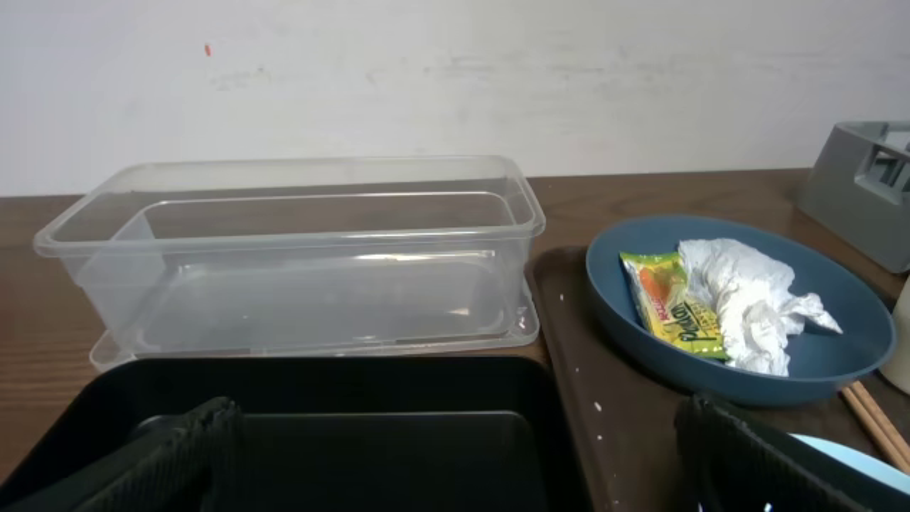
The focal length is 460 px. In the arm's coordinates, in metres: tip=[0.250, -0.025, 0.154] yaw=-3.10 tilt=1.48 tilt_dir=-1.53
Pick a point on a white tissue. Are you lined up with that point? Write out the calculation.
White tissue: pixel (741, 282)
Going straight down, the gripper lands: below the image
Offset right in the image ≈ 0.224 m
Offset up in the image ≈ 0.231 m
Image right, in the arm's axes = (cos(yaw), sin(yaw)) = (cos(-3.10), sin(-3.10)) = (-0.999, -0.042)
Image up, in the arm's axes = (-sin(yaw), cos(yaw)) = (0.042, -0.999)
Move = offset right * image right + offset up * image up = 0.224 * (-0.999, -0.042) + 0.231 * (0.042, -0.999) = (-0.214, -0.240) m
Target = tip + move = (0.250, -0.025) + (-0.214, -0.240) = (0.036, -0.265) m
Distance to move = sqrt((-0.214)^2 + (-0.240)^2) = 0.322 m
Lined up (within 0.02 m)? 0.322 >= 0.02, so no
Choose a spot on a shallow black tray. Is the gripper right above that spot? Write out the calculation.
Shallow black tray: pixel (387, 433)
Going straight down, the gripper lands: below the image
Offset right in the image ≈ -0.038 m
Offset up in the image ≈ 0.121 m
Image right, in the arm's axes = (cos(yaw), sin(yaw)) = (cos(-3.10), sin(-3.10)) = (-0.999, -0.042)
Image up, in the arm's axes = (-sin(yaw), cos(yaw)) = (0.042, -0.999)
Move = offset right * image right + offset up * image up = -0.038 * (-0.999, -0.042) + 0.121 * (0.042, -0.999) = (0.043, -0.119) m
Target = tip + move = (0.250, -0.025) + (0.043, -0.119) = (0.293, -0.144) m
Distance to move = sqrt(0.043^2 + (-0.119)^2) = 0.127 m
Lined up (within 0.02 m)? 0.127 >= 0.02, so no
